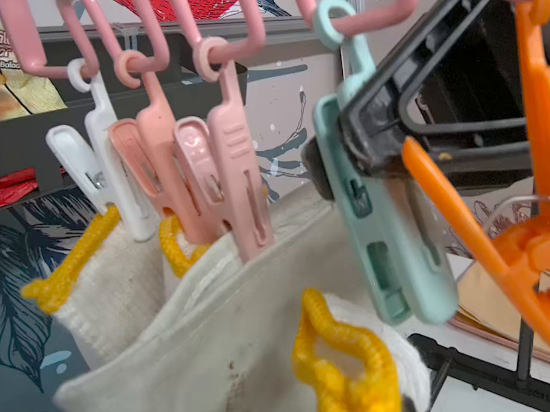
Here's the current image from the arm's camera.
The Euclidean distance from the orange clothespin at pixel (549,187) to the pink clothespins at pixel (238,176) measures 9.0 centimetres.
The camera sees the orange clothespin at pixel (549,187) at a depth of 7.3 centimetres.
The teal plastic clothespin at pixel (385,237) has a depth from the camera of 9.1 centimetres.
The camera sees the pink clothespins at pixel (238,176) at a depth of 13.2 centimetres.
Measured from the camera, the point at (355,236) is 9.9 centimetres away.
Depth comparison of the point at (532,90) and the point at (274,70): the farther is the point at (274,70).
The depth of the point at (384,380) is 7.5 centimetres.
